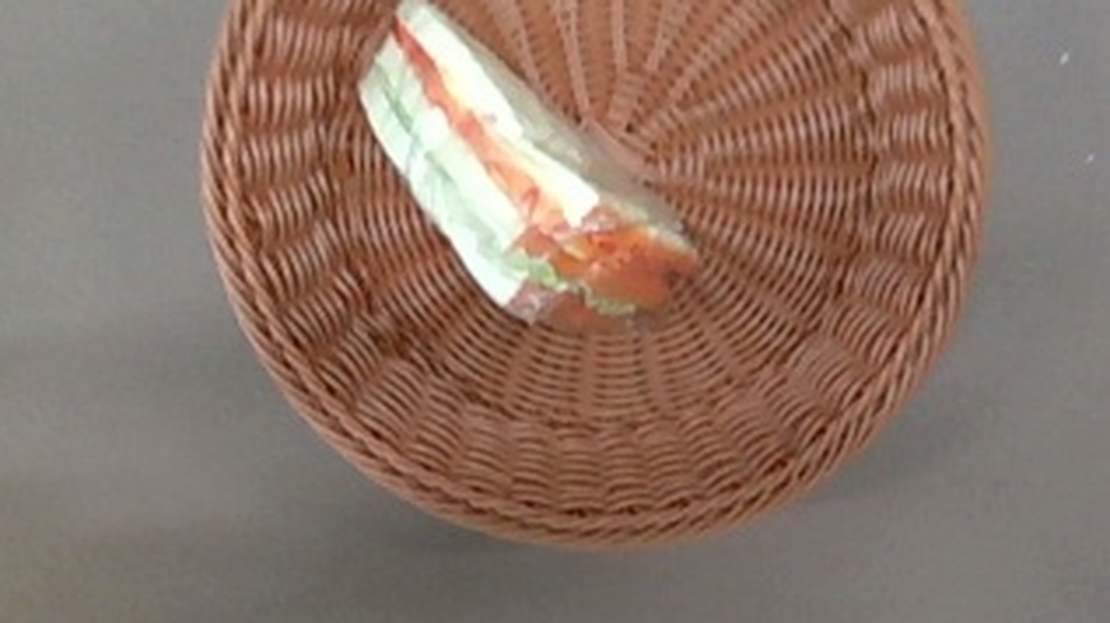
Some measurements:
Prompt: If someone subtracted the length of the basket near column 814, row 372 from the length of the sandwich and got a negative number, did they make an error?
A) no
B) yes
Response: A

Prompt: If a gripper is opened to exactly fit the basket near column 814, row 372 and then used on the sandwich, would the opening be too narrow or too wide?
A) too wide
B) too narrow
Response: A

